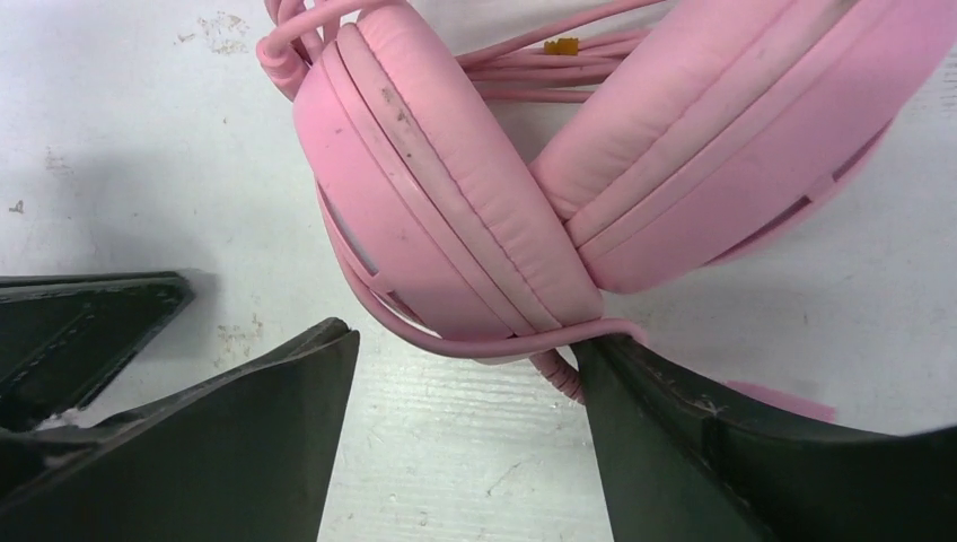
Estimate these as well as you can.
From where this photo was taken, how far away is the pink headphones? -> Approximately 88mm.
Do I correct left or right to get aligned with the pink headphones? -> Right, judging by the image.
